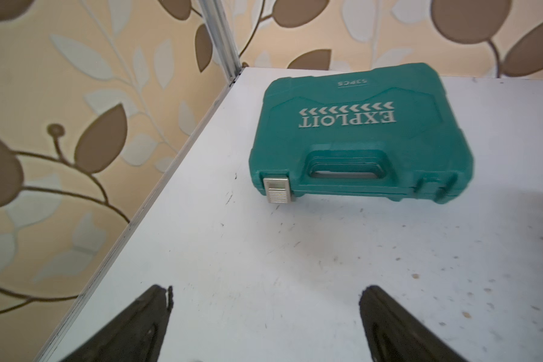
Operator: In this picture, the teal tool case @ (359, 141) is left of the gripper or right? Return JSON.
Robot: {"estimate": "right"}
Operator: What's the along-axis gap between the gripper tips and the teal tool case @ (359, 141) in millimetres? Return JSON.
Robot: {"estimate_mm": 174}
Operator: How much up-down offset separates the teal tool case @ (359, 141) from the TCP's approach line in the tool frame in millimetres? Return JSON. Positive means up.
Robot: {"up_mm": 18}
